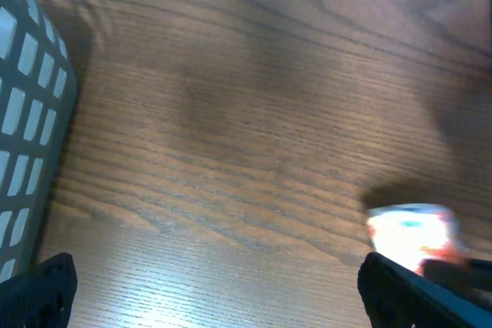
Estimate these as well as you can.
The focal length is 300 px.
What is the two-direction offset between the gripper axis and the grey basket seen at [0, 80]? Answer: Left by 109 millimeters / up by 45 millimeters.
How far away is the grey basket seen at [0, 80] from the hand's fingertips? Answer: Roughly 144 millimeters.
